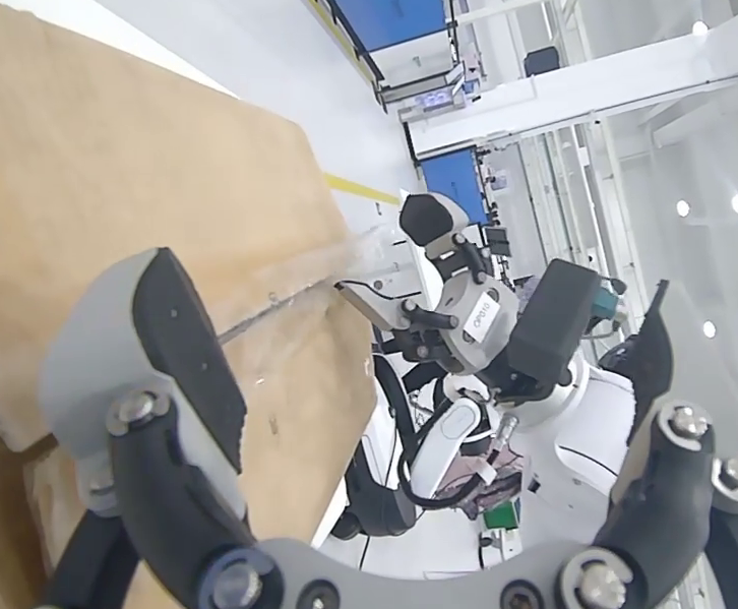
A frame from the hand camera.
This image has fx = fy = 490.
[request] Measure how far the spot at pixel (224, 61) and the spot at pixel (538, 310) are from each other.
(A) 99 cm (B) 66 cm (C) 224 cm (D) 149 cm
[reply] C
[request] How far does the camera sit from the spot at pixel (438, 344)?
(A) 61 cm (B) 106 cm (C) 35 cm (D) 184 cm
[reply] C
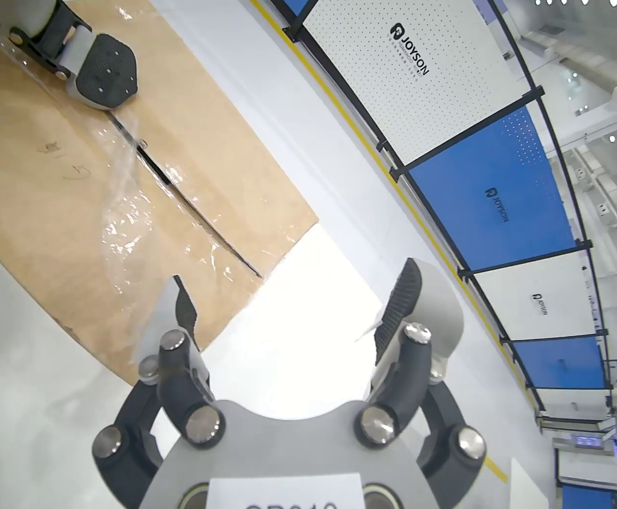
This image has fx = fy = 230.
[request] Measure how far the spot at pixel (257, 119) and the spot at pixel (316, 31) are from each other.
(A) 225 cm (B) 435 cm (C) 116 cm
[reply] C
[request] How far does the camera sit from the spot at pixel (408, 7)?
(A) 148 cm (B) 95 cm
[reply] A
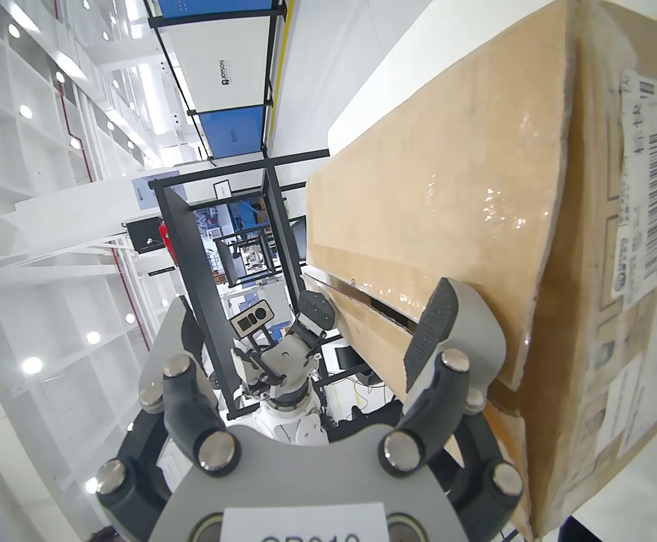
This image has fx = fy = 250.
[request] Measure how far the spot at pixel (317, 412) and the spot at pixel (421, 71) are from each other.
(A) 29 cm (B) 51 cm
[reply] B
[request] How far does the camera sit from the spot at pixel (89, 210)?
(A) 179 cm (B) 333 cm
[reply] B
